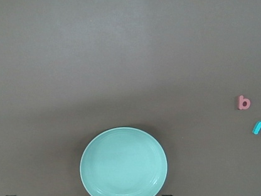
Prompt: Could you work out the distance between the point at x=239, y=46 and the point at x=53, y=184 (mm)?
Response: 526 mm

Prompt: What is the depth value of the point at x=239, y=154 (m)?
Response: 0.598 m

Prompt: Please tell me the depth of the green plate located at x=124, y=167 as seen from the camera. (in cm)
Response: 56.3 cm

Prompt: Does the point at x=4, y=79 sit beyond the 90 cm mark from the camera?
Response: no

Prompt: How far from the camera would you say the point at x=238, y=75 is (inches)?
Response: 22.4 in

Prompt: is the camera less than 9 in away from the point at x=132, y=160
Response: no

